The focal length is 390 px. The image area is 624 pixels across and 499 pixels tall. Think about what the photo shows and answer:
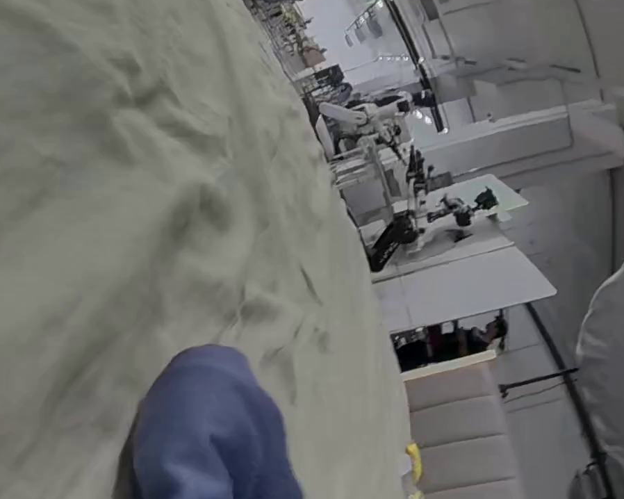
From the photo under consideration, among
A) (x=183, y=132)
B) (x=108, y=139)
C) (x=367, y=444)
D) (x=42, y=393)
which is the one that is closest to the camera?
(x=42, y=393)

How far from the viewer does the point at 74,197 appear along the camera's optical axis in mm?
108

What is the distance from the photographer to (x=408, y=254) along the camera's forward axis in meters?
4.29

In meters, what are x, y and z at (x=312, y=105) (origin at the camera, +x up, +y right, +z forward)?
(1.469, 0.067, 3.974)

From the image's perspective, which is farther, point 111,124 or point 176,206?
point 176,206

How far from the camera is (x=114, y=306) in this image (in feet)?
0.36

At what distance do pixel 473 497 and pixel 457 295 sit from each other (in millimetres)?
2434

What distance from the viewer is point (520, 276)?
317.4cm

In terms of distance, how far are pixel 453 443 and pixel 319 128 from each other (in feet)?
11.21

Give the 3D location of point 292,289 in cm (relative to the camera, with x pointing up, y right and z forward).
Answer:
(-3.0, -1.5, 30.3)

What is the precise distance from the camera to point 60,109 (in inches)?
4.51

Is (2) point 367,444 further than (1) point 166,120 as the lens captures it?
Yes

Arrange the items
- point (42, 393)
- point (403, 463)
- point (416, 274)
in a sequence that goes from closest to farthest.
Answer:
point (42, 393)
point (403, 463)
point (416, 274)

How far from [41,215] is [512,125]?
6.90m

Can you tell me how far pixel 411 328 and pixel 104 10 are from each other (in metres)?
3.10

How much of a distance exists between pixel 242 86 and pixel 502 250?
3827 millimetres

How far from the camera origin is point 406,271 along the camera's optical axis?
397.5 cm

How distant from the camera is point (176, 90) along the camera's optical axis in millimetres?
216

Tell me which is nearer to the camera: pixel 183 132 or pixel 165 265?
pixel 165 265

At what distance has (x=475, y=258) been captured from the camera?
374.3cm

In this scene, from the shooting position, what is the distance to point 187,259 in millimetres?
163

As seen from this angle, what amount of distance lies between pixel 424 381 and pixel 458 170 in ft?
17.29

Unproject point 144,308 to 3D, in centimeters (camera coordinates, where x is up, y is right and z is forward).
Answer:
(-1.9, -5.6, 12.4)
